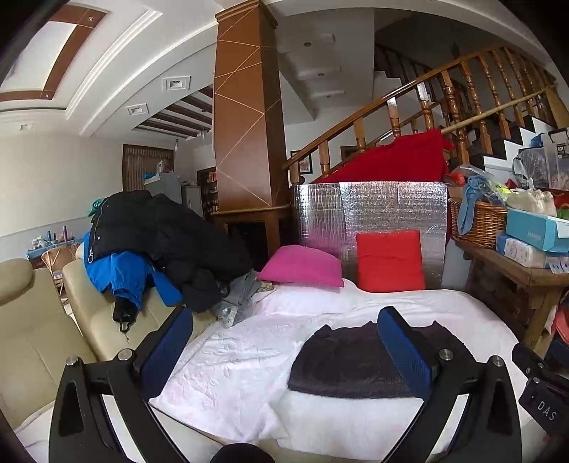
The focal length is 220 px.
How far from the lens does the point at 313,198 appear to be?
4.492 feet

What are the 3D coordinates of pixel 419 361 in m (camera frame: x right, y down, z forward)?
(0.058, 0.049, 0.071)

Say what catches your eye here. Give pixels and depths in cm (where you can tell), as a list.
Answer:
- beige sofa (38, 320)
- dark folded garment (349, 360): 56.3 cm
- red cushion (389, 261): 114.6 cm
- white bed (232, 360): 69.8 cm
- silver foil panel (372, 210): 128.0 cm
- pink cushion (302, 266): 99.6 cm

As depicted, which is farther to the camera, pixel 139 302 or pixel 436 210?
pixel 436 210

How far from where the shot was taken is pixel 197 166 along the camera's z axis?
4848 mm

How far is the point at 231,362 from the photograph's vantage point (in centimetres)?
68.6

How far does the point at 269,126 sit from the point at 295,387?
1355 mm

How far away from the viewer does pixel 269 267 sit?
105.3cm

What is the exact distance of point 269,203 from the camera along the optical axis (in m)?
1.27

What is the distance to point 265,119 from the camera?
1202 millimetres

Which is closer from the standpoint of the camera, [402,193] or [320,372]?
[320,372]

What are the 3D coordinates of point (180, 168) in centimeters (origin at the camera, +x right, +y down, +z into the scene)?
(-240.5, -181.7, 453.1)

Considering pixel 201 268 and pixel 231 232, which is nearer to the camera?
pixel 201 268

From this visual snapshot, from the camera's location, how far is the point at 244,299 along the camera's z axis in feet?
3.32

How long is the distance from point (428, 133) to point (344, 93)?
126.24 inches

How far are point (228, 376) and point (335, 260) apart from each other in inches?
29.92

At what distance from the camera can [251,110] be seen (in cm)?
121.4

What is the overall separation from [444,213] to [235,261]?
4.202 feet
